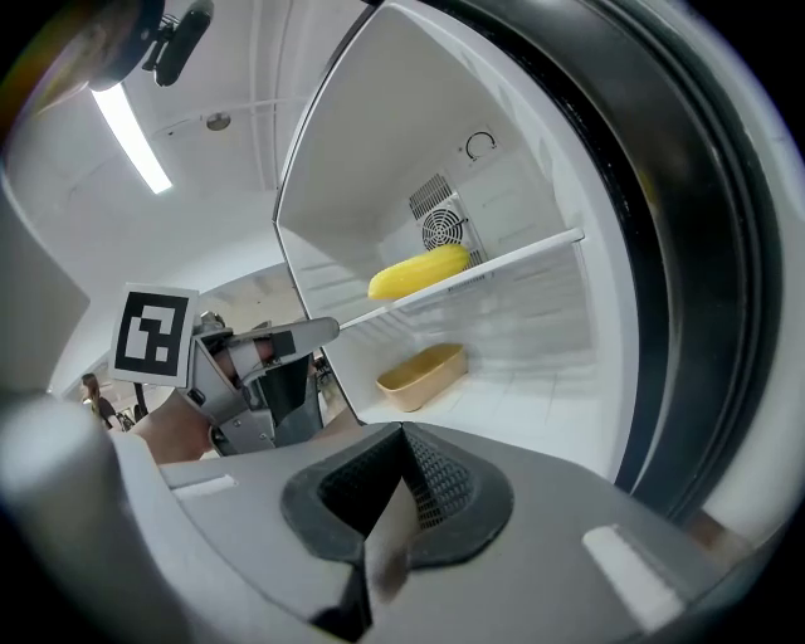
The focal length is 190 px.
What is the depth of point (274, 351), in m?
0.133
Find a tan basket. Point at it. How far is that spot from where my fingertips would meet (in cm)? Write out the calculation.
Where the fingertips would meet: at (391, 412), depth: about 10.7 cm
Tan basket: at (415, 381), depth: about 28.9 cm
Ahead = object depth - fingertip depth = 28.9 - 10.7 = 18.2 cm
Right of the fingertips: about 2.6 cm
Down from the fingertips: about 3.9 cm
Total distance = sqrt(ahead^2 + right^2 + down^2) = sqrt(18.2^2 + 2.6^2 + 3.9^2) = 18.8 cm
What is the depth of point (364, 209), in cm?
38.4
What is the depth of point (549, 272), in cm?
22.8
